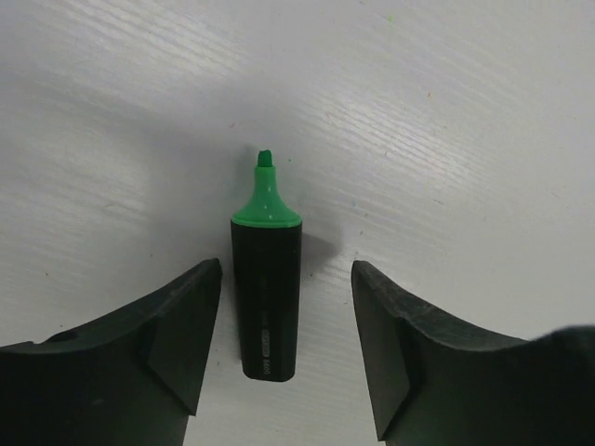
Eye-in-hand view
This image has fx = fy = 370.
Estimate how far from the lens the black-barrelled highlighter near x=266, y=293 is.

13.8 cm

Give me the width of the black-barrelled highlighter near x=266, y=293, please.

2.6 cm

